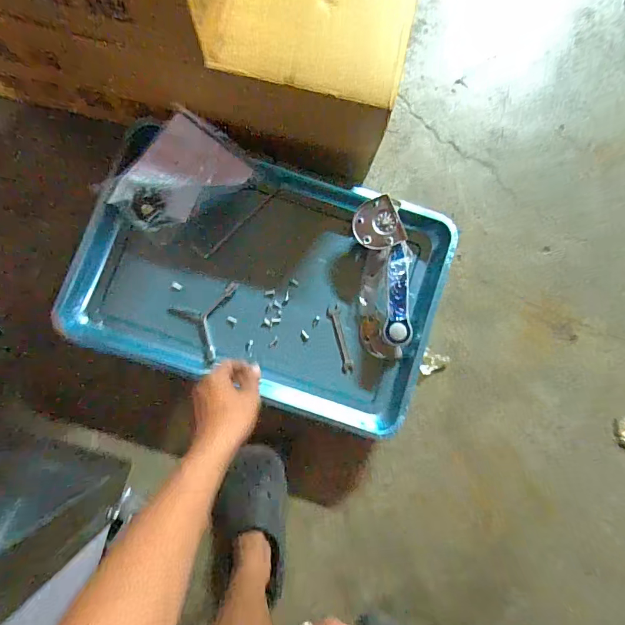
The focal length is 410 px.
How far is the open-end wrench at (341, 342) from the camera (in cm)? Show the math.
Edge pixels: (331, 304), (348, 374)
Real span across the line of sight ≈ 12.4 cm
Apparent span = √((348 − 331)² + (374 − 304)²) = 72 px
Distance = focal length × real span ÷ apparent span = 410 × 12.4 ÷ 72 = 70.6 cm
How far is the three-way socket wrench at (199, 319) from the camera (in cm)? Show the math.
Edge pixels: (168, 312), (238, 284)
Real span across the line of sight ≈ 12.8 cm
Apparent span = √((238 − 168)² + (312 − 284)²) = 75 px
Distance = focal length × real span ÷ apparent span = 410 × 12.8 ÷ 75 = 70.0 cm
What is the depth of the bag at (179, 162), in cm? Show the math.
Edge pixels: (223, 133), (137, 227)
Real span across the line of sight ≈ 20.9 cm
Apparent span = √((223 − 137)² + (227 − 133)²) = 127 px
Distance = focal length × real span ÷ apparent span = 410 × 20.9 ÷ 127 = 67.5 cm
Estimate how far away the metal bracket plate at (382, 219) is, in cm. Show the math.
Edge pixels: (367, 200), (384, 249)
Real span across the line of sight ≈ 8.4 cm
Apparent span = √((384 − 367)² + (249 − 200)²) = 52 px
Distance = focal length × real span ÷ apparent span = 410 × 8.4 ÷ 52 = 66.2 cm
